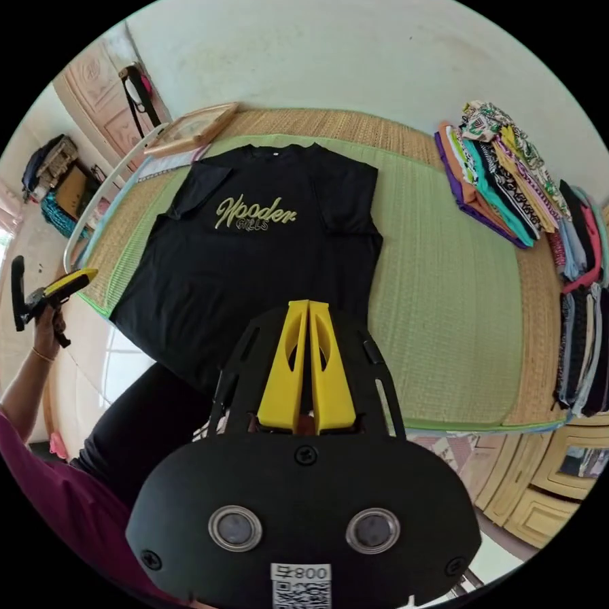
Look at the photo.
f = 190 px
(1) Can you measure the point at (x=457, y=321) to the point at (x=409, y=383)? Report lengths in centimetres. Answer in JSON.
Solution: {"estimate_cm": 17.1}
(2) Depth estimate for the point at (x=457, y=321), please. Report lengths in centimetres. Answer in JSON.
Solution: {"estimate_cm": 32.3}
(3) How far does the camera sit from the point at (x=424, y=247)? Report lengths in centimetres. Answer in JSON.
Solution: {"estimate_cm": 37.0}
